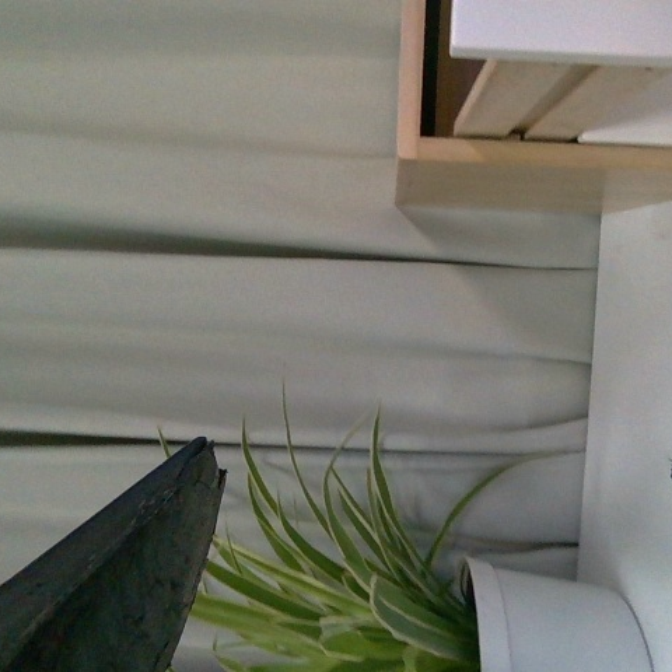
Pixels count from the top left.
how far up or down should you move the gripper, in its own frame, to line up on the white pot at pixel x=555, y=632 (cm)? down: 34.5
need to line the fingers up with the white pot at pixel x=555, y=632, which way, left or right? right
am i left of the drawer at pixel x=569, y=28 Yes.
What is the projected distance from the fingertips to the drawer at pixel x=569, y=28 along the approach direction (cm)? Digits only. 12.4
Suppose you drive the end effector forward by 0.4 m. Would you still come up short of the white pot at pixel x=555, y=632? No.
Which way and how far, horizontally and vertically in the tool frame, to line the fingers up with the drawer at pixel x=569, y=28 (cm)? right: 4.8; up: 6.6
